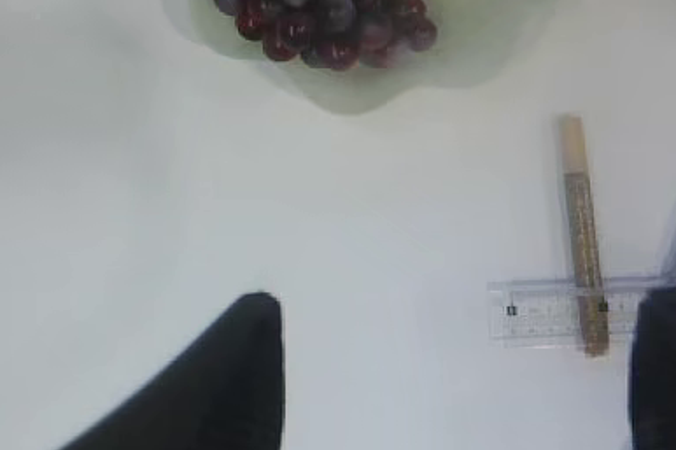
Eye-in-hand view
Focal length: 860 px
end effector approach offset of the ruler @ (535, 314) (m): 0.291
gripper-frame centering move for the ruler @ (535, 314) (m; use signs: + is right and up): 0.044, -0.187
